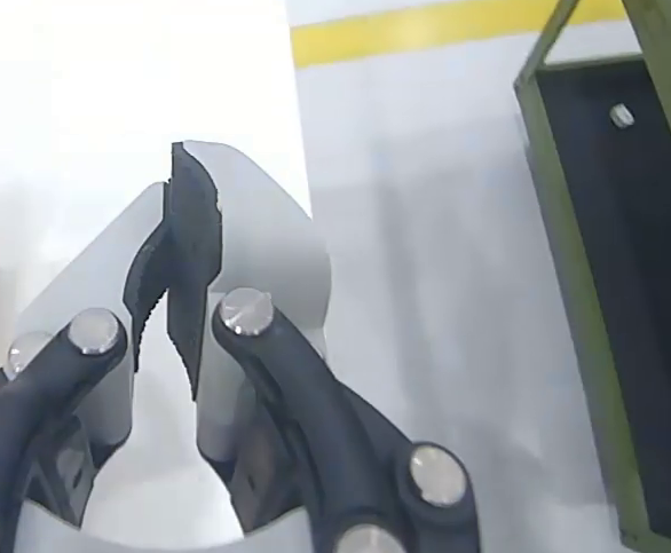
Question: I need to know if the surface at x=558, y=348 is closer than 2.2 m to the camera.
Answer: yes

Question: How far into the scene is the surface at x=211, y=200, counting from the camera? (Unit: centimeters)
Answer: The surface at x=211, y=200 is at a depth of 10.4 cm.

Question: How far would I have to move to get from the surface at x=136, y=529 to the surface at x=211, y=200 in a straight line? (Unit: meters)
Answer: The 3D distance between the surface at x=136, y=529 and the surface at x=211, y=200 comes to 0.294 m.

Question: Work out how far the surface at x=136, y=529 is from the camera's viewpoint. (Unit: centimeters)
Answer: Along the camera's viewing axis, the surface at x=136, y=529 is 33.0 cm out.

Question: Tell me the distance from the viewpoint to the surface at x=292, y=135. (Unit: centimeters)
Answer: In camera coordinates, the surface at x=292, y=135 has a depth of 38.2 cm.

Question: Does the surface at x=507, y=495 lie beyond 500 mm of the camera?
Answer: yes

